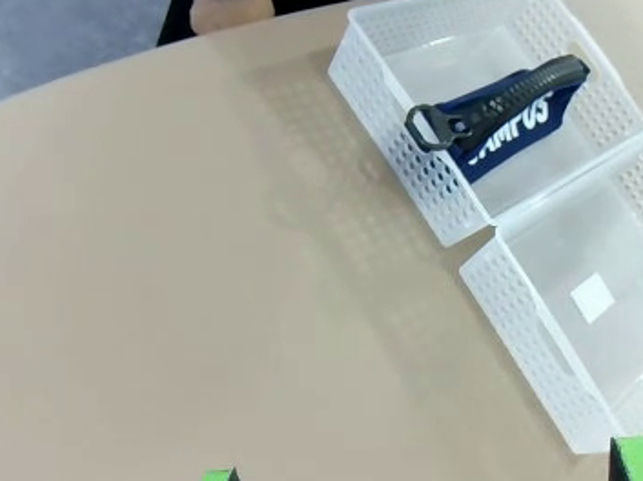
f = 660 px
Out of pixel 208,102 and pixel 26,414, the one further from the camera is pixel 208,102.
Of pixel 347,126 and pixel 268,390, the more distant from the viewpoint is pixel 347,126.
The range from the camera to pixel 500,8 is 26in.
